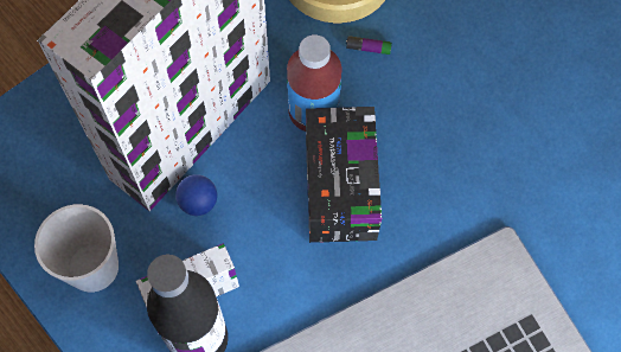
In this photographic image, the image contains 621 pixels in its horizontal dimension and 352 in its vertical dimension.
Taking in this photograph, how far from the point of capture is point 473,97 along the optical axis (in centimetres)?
104.3

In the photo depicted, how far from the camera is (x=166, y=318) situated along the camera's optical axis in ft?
2.564

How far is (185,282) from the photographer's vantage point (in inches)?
28.77

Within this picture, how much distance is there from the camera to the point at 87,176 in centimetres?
100.5

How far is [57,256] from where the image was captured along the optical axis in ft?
3.063

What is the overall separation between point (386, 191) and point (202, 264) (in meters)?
0.222

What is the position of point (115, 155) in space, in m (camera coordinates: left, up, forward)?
(0.182, 0.019, 0.880)

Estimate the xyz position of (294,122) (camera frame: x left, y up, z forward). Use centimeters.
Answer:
(1.7, 5.8, 102.4)

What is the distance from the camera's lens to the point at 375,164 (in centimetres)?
93.7

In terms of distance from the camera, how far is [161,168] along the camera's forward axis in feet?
3.097

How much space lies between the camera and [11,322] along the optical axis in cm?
176.6

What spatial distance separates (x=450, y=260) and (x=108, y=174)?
1.200ft

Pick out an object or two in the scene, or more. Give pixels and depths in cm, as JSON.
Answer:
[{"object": "bottle", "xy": [313, 78], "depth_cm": 92.8}, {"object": "battery", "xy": [369, 45], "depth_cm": 105.2}, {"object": "box", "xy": [167, 44], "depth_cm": 78.6}]

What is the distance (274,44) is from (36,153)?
0.289 metres
